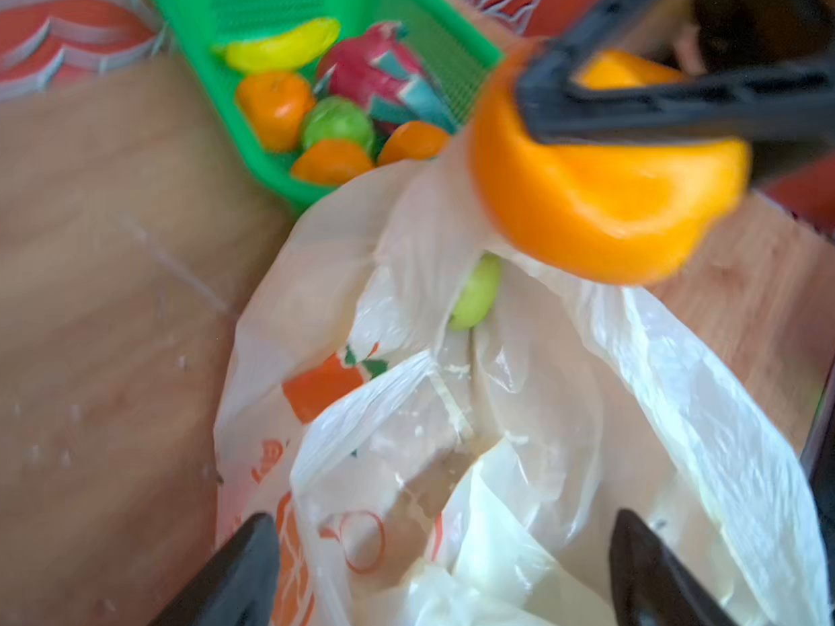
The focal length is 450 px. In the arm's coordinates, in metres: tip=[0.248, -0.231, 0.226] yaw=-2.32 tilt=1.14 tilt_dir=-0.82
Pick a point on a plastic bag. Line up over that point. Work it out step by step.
Plastic bag: at (442, 458)
Spot straight below the gripper: (383, 609)
Offset right in the image ≈ 0.038 m
Offset up in the image ≈ 0.085 m
Image right, in the arm's axes = (cos(yaw), sin(yaw)) = (cos(-2.32), sin(-2.32)) = (-0.681, -0.732)
Image up, in the arm's axes = (-sin(yaw), cos(yaw)) = (0.732, -0.681)
Move = offset right · image right + offset up · image up = 0.038 · (-0.681, -0.732) + 0.085 · (0.732, -0.681) = (0.036, -0.086) m
Goal = tip + move = (0.248, -0.231) + (0.036, -0.086) = (0.284, -0.317) m
Length of the move = √(0.036² + (-0.086)²) = 0.093 m
Lined up before moving (within 0.02 m)? 0.093 ≥ 0.02, so no
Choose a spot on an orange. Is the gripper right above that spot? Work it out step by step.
Orange: at (276, 99)
Spot straight below the gripper: (383, 609)
Offset right in the image ≈ -0.123 m
Offset up in the image ≈ 0.360 m
Image right, in the arm's axes = (cos(yaw), sin(yaw)) = (cos(-2.32), sin(-2.32)) = (-0.681, -0.732)
Image up, in the arm's axes = (-sin(yaw), cos(yaw)) = (0.732, -0.681)
Move = offset right · image right + offset up · image up = -0.123 · (-0.681, -0.732) + 0.360 · (0.732, -0.681) = (0.347, -0.155) m
Goal = tip + move = (0.248, -0.231) + (0.347, -0.155) = (0.595, -0.386) m
Length of the move = √(0.347² + (-0.155)²) = 0.380 m
Lined up (within 0.02 m)? 0.380 ≥ 0.02, so no
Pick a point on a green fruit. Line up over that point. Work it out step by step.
Green fruit: at (334, 122)
Spot straight below the gripper: (383, 609)
Offset right in the image ≈ -0.065 m
Offset up in the image ≈ 0.322 m
Image right, in the arm's axes = (cos(yaw), sin(yaw)) = (cos(-2.32), sin(-2.32)) = (-0.681, -0.732)
Image up, in the arm's axes = (-sin(yaw), cos(yaw)) = (0.732, -0.681)
Move = offset right · image right + offset up · image up = -0.065 · (-0.681, -0.732) + 0.322 · (0.732, -0.681) = (0.280, -0.172) m
Goal = tip + move = (0.248, -0.231) + (0.280, -0.172) = (0.528, -0.403) m
Length of the move = √(0.280² + (-0.172)²) = 0.329 m
Lined up before moving (within 0.02 m)? 0.329 ≥ 0.02, so no
